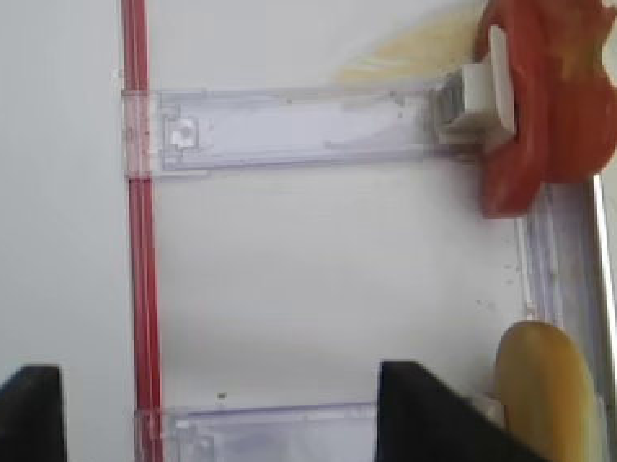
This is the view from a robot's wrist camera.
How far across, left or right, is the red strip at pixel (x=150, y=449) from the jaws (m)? left by 0.026 m
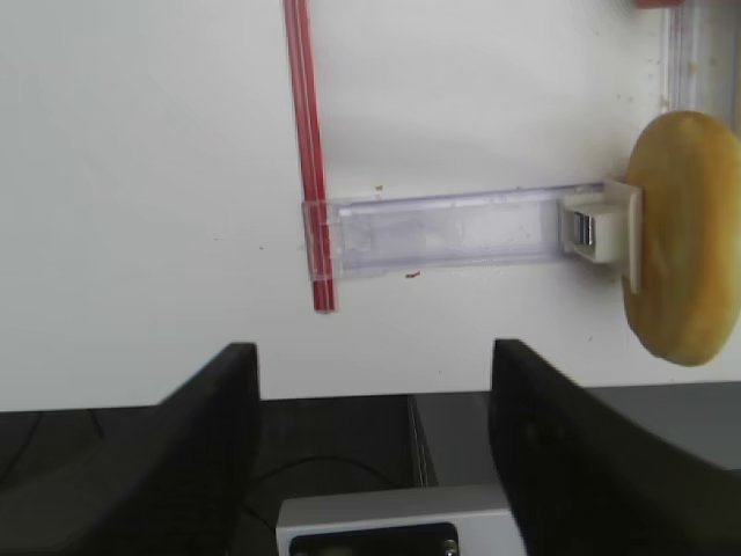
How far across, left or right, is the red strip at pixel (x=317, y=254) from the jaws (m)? left by 0.026 m
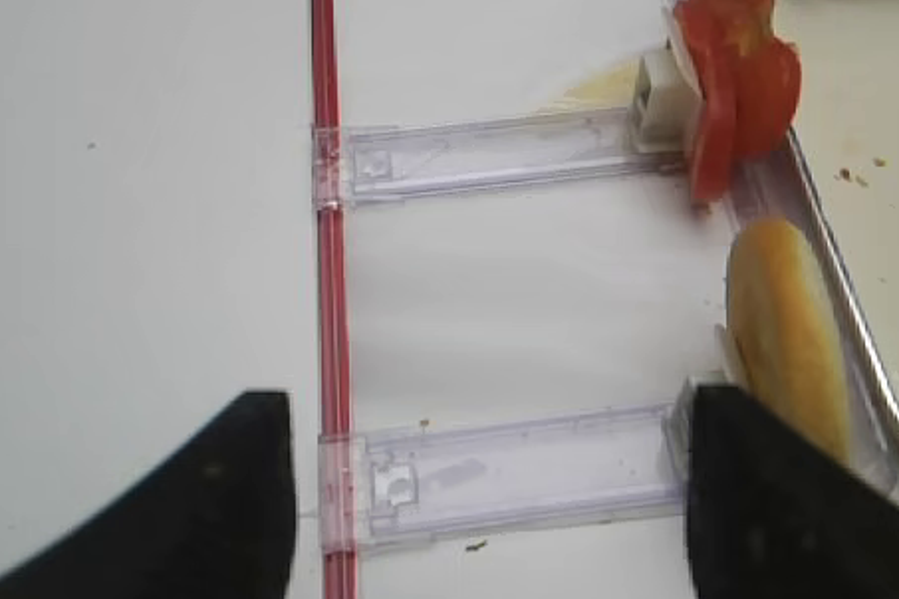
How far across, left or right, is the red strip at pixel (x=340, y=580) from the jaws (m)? left by 0.047 m
